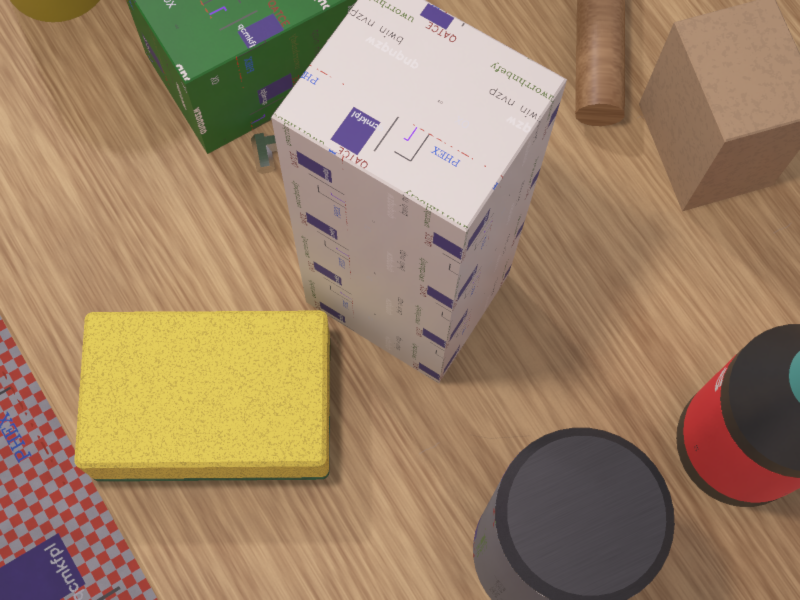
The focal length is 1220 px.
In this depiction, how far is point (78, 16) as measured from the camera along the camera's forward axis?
2.111 ft

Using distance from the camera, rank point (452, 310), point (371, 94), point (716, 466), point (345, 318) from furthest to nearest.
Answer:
point (345, 318) > point (716, 466) > point (452, 310) > point (371, 94)

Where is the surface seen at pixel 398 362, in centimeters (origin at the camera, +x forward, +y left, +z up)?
(58.8, 0.1, -3.0)

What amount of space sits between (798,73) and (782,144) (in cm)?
3.4

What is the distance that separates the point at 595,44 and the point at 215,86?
0.193m

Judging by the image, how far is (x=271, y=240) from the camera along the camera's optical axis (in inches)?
23.87

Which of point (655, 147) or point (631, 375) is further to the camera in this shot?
point (655, 147)

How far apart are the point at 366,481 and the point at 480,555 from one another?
0.244 feet

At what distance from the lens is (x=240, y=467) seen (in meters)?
0.537

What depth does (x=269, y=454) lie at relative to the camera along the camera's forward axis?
21.08 inches

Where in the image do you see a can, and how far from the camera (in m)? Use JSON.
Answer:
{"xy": [575, 521], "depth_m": 0.444}

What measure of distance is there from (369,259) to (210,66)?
5.37 inches

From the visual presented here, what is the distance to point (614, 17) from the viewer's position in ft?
2.036

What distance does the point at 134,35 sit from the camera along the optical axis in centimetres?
64.1

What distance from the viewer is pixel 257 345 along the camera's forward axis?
55.1cm

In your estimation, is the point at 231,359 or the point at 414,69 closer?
the point at 414,69

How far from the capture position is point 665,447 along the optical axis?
1.893 ft

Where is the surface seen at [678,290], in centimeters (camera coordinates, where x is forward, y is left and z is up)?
(60.1, -13.7, 0.5)
